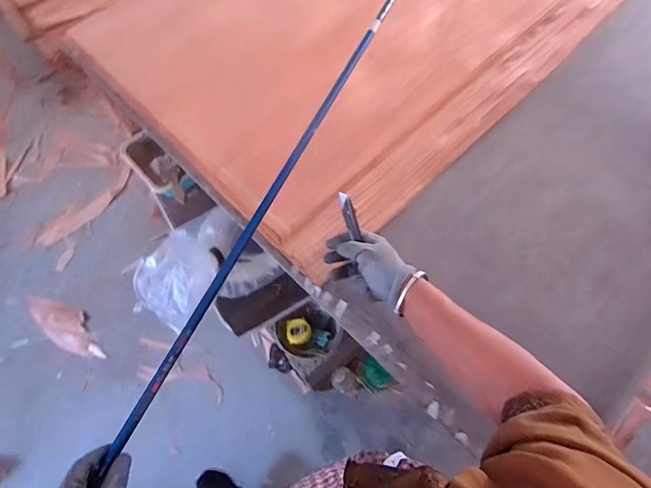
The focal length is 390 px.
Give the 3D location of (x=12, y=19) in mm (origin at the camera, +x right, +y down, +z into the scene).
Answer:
(-1494, -1075, 1929)

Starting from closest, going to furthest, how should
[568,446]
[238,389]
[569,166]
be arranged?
[568,446]
[569,166]
[238,389]

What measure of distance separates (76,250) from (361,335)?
4.722ft

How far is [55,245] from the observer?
1.62 metres

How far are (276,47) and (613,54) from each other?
2.404ft

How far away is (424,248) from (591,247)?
0.28m

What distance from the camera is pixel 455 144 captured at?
74.7 cm

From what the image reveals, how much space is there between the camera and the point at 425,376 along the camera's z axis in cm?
56.7

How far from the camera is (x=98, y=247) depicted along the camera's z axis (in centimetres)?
159.5

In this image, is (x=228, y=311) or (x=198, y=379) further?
(x=198, y=379)

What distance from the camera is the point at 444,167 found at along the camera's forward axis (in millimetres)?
726

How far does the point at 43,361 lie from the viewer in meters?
1.43

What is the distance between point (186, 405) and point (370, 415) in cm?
61.6

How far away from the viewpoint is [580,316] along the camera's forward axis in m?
0.60

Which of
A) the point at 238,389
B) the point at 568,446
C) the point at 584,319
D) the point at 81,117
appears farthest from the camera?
the point at 81,117

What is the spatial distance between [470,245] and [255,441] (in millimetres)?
999

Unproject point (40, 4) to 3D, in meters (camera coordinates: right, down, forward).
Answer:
(-1.357, -1.140, 1.917)

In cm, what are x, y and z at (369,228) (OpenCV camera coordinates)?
(7.7, -2.8, 68.5)

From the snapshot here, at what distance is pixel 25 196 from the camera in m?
1.77

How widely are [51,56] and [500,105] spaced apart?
2.18 meters

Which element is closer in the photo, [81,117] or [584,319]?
[584,319]

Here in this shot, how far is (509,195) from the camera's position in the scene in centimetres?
68.7

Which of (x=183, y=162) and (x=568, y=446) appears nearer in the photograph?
(x=568, y=446)
